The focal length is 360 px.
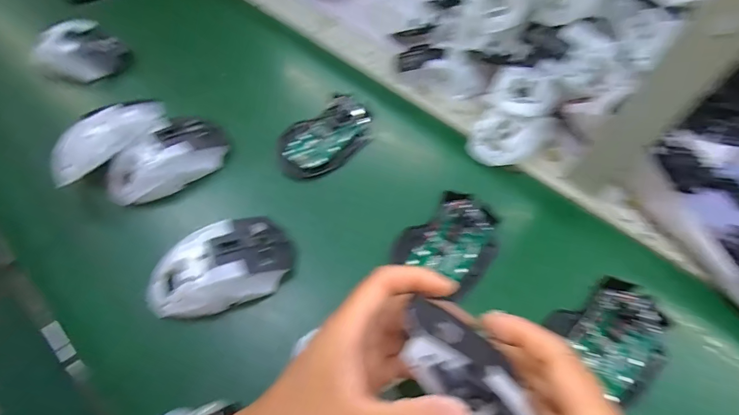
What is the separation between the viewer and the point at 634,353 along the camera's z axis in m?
0.276

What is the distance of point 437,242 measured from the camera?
321 millimetres

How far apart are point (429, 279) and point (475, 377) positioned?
0.179 feet

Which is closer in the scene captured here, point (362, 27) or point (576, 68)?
point (576, 68)

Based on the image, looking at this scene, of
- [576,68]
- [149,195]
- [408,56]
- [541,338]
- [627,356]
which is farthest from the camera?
[408,56]

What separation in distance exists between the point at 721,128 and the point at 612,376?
327mm

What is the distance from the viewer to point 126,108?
0.333 m

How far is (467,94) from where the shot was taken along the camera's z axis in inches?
16.59

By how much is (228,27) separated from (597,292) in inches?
21.22

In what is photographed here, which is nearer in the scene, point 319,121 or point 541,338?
point 541,338

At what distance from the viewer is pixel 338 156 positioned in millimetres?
376

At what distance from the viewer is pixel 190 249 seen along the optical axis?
0.945 ft

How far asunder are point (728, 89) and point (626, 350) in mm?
347

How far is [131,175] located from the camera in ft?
1.083

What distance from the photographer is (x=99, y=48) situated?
41.9cm

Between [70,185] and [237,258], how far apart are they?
0.565 ft

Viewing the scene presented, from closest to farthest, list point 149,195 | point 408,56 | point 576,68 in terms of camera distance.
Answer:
point 149,195
point 576,68
point 408,56

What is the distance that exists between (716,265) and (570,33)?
0.259 m

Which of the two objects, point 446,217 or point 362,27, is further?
point 362,27

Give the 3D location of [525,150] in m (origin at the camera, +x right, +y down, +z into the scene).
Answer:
(0.158, -0.058, 0.368)

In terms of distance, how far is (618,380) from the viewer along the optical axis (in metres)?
0.266

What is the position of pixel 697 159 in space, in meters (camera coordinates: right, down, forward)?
(0.342, -0.050, 0.378)

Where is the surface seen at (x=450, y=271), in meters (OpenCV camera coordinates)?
(0.069, 0.054, 0.307)
